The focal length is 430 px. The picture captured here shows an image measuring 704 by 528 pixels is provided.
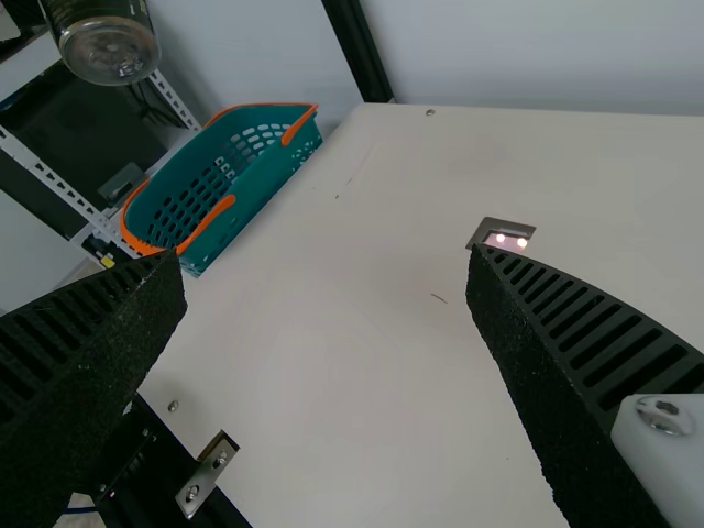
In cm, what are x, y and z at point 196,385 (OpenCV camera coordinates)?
(-19.2, 14.9, 52.8)

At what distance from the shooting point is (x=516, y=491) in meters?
0.33

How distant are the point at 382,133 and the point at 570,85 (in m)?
0.28

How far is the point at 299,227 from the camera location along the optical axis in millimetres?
640

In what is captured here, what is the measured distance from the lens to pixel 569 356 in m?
0.07

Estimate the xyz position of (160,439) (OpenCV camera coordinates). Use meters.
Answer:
(-0.226, 0.206, 0.502)

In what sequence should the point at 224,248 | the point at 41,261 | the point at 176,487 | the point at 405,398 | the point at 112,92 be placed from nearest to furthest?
the point at 405,398, the point at 176,487, the point at 224,248, the point at 112,92, the point at 41,261

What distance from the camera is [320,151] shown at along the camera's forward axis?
29.55 inches

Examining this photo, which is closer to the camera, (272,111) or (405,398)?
(405,398)

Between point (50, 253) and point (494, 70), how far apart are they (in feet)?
7.87

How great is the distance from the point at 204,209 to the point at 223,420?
1.728 feet

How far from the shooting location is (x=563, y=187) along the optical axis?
0.49 meters

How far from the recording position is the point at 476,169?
1.845 ft

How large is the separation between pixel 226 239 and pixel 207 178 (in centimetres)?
25.7

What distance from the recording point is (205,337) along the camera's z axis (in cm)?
57.7

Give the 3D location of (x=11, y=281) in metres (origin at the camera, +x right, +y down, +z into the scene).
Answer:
(-1.740, 0.087, 2.176)

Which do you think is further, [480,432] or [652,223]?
[652,223]

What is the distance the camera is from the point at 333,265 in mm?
560

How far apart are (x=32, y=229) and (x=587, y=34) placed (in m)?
2.47

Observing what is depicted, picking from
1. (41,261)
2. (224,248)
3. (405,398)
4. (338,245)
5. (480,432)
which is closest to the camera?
(480,432)

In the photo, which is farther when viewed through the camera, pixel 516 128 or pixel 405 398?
pixel 516 128

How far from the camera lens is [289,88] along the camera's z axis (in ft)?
3.23

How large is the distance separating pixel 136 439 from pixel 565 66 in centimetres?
72.1
